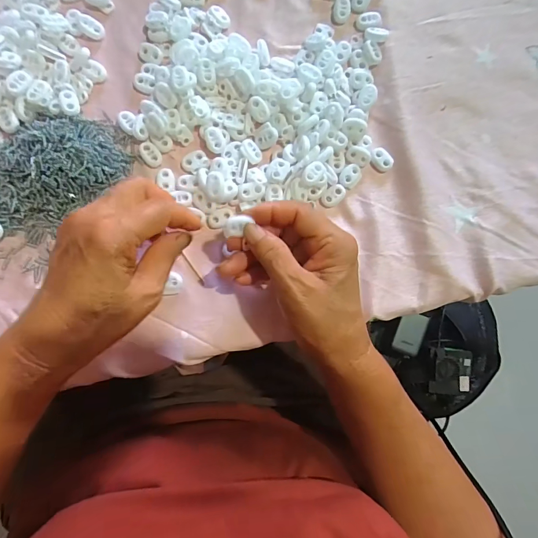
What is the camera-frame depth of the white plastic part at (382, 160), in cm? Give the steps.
Opposite edges: (382, 147), (382, 172)
Actual size parallel to the image plane ≈ 2.2 cm
Size in the image = 172 − 147 = 25 px
Focal length ≈ 360 px
Depth = focal length × actual size / size in the image = 360 × 2.2 / 25 = 31.7 cm
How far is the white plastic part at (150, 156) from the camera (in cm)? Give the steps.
Opposite edges: (140, 144), (160, 165)
Actual size parallel to the image plane ≈ 2.5 cm
Size in the image = √((160 − 140)² + (165 − 144)²) = 29 px
Depth = focal length × actual size / size in the image = 360 × 2.5 / 29 = 31.0 cm
